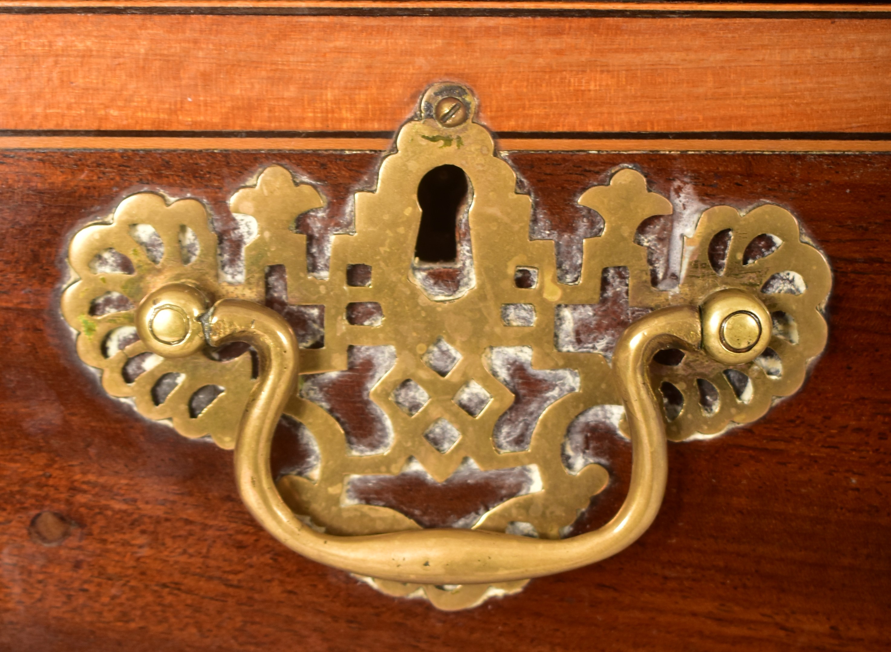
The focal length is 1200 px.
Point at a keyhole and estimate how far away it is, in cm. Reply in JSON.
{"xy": [440, 214], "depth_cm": 18.2}
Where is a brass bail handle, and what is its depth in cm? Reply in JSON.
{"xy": [453, 550], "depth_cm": 18.3}
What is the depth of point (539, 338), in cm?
18.3
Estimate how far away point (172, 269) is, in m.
0.178
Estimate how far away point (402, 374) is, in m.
0.185
